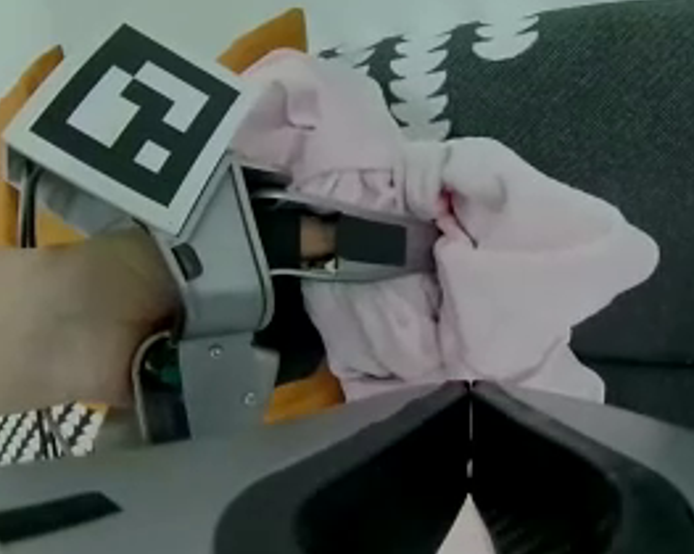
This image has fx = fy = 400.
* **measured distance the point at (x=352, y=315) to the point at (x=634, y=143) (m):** 0.195
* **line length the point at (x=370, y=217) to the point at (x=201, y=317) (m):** 0.082
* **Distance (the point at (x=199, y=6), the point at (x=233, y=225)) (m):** 0.387
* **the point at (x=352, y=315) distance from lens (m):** 0.207
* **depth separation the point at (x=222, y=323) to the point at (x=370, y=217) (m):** 0.037
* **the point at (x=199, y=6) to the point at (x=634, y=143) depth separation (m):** 0.199
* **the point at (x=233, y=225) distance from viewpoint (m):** 0.142
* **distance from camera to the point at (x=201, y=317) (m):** 0.138
